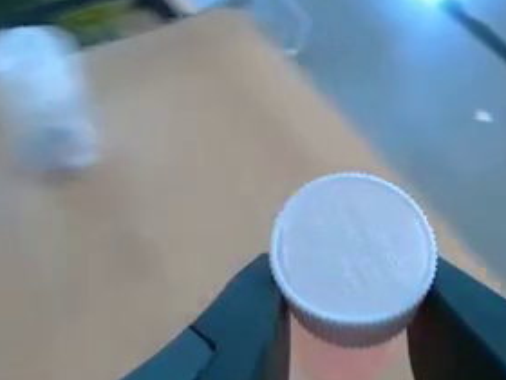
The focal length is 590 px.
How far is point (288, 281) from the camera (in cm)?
8.7
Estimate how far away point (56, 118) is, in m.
0.25
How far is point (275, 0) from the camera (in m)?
2.02
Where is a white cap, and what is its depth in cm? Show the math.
Pixel: (353, 257)
Edge pixels: (279, 215), (426, 289)
Size in pixels = sqrt((426 - 279)^2 + (289 - 215)^2) = 165 px
Actual size ≈ 2.5 cm
Distance = focal length * actual size / size in pixels = 590 * 2.5 / 165 = 8.9 cm
